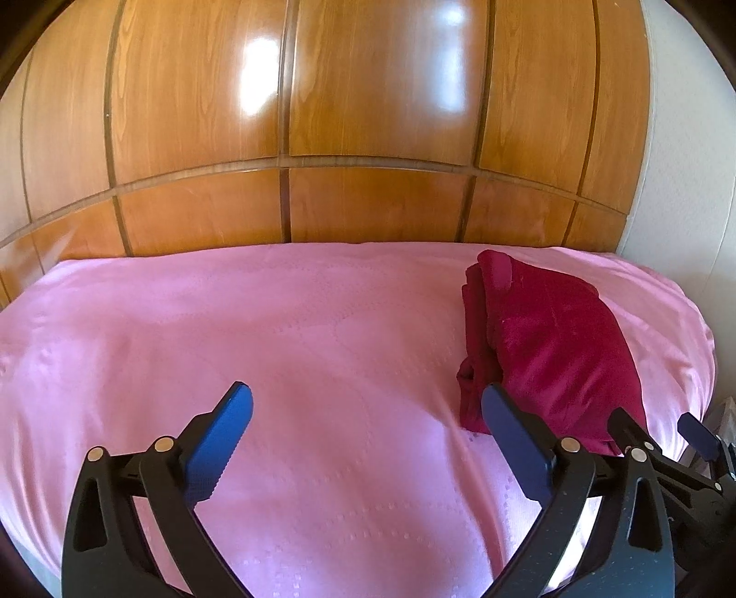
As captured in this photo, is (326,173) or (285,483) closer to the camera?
(285,483)

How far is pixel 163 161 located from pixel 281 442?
0.501 metres

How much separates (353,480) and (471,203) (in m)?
0.552

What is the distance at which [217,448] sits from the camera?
0.076 m

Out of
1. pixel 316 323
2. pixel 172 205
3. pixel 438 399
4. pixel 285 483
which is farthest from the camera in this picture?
pixel 172 205

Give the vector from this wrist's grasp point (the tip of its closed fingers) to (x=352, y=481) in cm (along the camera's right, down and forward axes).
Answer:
(-1.1, 9.3, 4.6)

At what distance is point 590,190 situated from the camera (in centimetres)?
58.6

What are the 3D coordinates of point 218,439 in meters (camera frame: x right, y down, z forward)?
(-0.051, 0.045, 0.078)

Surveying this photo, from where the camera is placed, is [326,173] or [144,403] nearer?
[144,403]

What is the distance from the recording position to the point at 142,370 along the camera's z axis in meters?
0.232

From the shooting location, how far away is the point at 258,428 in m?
0.207

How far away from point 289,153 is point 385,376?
1.291 ft

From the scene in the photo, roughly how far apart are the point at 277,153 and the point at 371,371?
0.390m

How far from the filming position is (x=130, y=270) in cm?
38.3

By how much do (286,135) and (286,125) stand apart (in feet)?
0.064

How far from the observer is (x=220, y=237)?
472 millimetres

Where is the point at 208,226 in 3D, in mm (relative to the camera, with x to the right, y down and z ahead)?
(-301, -150, 454)

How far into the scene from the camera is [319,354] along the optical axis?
0.923 ft

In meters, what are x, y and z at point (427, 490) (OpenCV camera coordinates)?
(0.043, 0.134, 0.171)

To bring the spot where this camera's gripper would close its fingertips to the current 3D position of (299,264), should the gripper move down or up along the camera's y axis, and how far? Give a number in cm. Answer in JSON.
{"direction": "up", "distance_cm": 10.1}

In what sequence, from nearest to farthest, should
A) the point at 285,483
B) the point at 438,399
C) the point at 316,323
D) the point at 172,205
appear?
1. the point at 285,483
2. the point at 438,399
3. the point at 316,323
4. the point at 172,205

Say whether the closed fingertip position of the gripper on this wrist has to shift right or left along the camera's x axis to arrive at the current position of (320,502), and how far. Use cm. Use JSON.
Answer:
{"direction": "left", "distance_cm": 3.4}

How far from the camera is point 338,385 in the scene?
0.253 meters

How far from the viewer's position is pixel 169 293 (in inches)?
13.26

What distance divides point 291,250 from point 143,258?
32.1 centimetres

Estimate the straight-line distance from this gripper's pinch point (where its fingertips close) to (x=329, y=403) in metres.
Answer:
0.121

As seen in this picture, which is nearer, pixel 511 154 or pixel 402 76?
pixel 402 76
